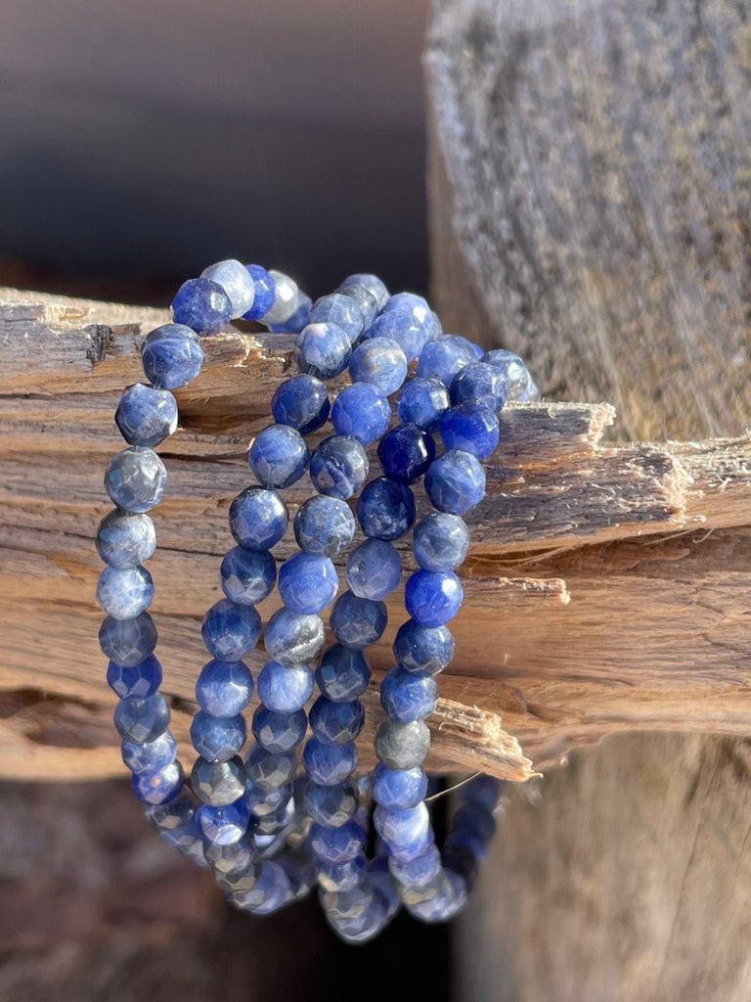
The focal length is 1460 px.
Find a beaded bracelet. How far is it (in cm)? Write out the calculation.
Location: (266, 787)
Edge pixels: (327, 296), (341, 936)
Apparent size = sqrt((341 - 327)**2 + (936 - 296)**2) = 640 px
Actual size ~ 6.0 cm
Depth = focal length * actual size / apparent size = 1460 * 6.0 / 640 = 13.7 cm
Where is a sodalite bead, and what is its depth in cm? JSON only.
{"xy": [135, 478], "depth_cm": 13.2}
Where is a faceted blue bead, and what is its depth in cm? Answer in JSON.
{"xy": [171, 356], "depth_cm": 13.2}
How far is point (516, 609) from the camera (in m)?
0.143
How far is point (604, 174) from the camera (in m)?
0.171
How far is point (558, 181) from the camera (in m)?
0.176
